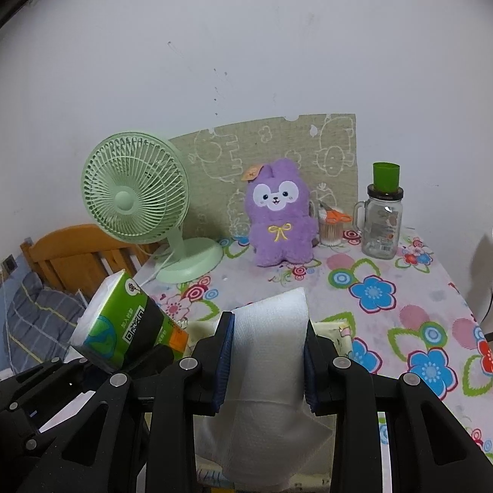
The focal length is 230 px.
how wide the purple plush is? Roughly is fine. 12 cm
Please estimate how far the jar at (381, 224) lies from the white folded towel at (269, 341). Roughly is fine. 38 cm
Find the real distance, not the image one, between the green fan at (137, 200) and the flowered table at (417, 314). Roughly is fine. 48 cm
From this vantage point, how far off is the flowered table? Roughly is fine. 30 cm
